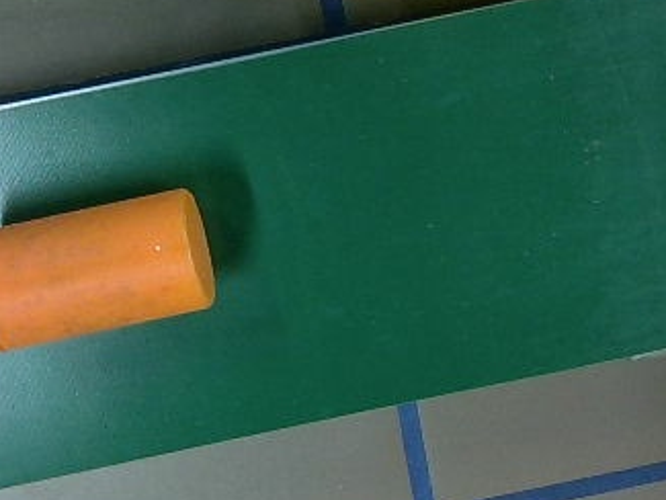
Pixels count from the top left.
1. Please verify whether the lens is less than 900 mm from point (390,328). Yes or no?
Yes
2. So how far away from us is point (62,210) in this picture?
~370 mm
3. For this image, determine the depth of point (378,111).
~363 mm
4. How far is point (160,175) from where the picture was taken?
~367 mm
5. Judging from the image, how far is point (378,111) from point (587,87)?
~81 mm
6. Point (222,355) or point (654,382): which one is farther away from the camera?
Point (654,382)
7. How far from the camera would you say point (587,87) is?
~364 mm
